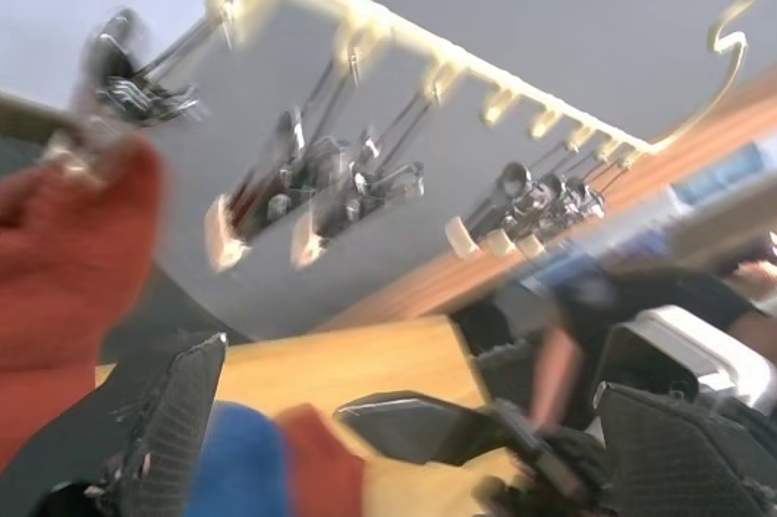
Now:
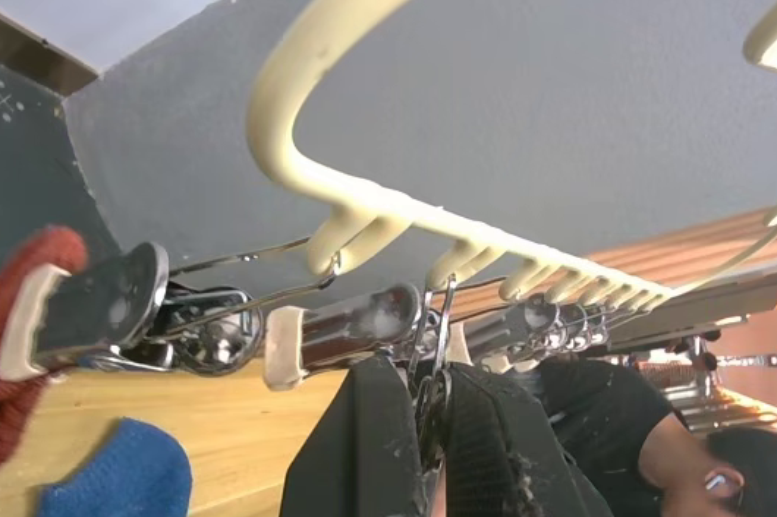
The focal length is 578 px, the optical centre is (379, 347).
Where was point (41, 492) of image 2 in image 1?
hidden
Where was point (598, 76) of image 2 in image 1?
out of view
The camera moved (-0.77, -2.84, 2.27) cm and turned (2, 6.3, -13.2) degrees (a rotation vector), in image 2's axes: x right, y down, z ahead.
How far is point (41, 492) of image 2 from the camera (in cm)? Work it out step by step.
Same point in image 1: hidden, so can't triangulate
Estimated depth ~ 27.8 cm
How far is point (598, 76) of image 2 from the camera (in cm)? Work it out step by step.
Same point in image 1: out of view, so can't triangulate
Estimated depth ~ 57.2 cm
